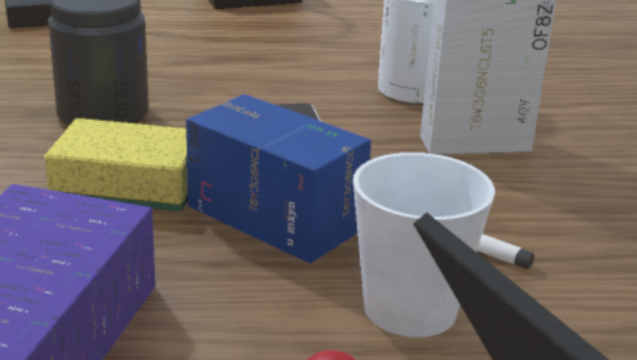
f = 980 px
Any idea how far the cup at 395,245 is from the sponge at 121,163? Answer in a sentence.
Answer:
In the real scene, the cup at 395,245 and the sponge at 121,163 are separated by 25.9 cm, point to point.
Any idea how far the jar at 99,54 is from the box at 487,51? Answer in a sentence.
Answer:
In the real scene, the jar at 99,54 and the box at 487,51 are separated by 33.6 cm, point to point.
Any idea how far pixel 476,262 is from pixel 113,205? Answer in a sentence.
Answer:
In the real scene, pixel 476,262 and pixel 113,205 are separated by 32.1 cm, point to point.
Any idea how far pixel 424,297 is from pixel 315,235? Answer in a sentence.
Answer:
In the real scene, pixel 424,297 and pixel 315,235 are separated by 11.3 cm, point to point.
